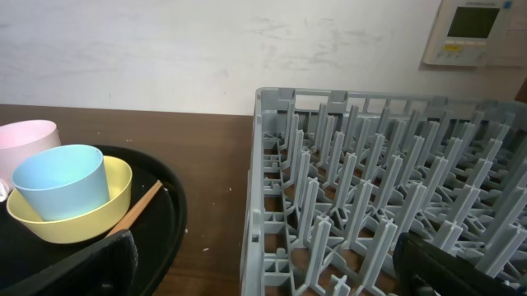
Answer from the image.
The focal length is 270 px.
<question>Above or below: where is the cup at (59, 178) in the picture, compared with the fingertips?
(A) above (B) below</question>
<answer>(A)</answer>
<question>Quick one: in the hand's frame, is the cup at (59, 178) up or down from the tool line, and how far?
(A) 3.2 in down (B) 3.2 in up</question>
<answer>(A)</answer>
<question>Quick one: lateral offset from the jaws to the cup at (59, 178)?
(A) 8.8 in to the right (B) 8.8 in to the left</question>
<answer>(B)</answer>
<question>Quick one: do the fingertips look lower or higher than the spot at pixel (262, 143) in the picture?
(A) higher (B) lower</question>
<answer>(B)</answer>
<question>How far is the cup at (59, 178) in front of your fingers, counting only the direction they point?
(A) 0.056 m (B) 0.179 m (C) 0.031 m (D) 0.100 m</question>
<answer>(B)</answer>
